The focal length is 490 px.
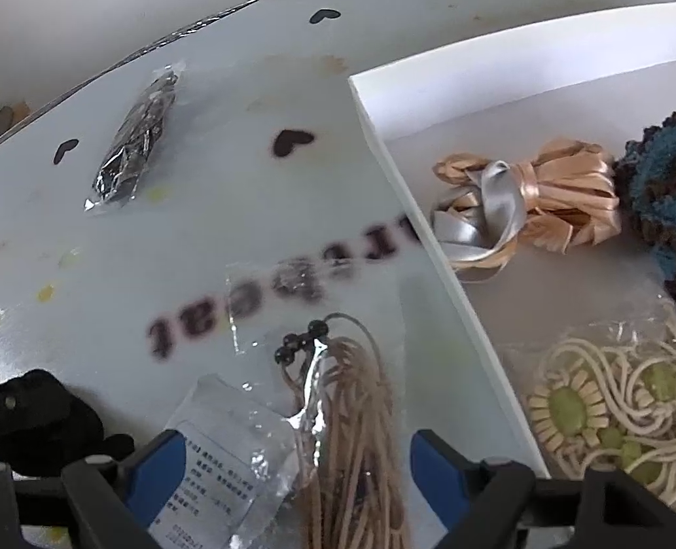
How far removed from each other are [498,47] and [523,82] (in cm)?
3.2

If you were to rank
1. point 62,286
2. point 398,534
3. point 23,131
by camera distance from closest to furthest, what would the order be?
point 398,534 → point 62,286 → point 23,131

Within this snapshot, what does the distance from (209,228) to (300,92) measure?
12.6 centimetres

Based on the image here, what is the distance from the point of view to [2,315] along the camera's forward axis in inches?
11.19

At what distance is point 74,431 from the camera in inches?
7.71

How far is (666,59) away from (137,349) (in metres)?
0.401

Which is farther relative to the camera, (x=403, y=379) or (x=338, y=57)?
(x=338, y=57)

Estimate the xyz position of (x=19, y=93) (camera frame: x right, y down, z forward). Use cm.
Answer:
(-85.6, -52.4, 106.8)

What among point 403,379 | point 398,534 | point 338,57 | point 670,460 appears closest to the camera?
point 670,460

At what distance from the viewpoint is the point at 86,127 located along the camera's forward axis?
38.9 cm

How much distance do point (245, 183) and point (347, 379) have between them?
15.2 centimetres

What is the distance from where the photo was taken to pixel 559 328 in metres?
0.194

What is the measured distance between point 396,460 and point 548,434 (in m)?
0.060

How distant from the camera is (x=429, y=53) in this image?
0.786 ft

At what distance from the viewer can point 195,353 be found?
0.231m

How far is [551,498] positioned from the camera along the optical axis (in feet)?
0.265

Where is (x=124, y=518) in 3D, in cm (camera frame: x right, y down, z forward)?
(-3.3, 3.8, 6.4)

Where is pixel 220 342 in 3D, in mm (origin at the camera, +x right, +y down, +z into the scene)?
(-57, 33, 231)

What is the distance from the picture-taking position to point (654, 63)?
0.893 feet

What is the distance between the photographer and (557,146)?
21.0 centimetres

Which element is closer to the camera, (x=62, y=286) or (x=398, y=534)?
(x=398, y=534)

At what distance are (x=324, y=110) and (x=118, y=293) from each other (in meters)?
0.176

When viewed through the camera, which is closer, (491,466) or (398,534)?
(491,466)
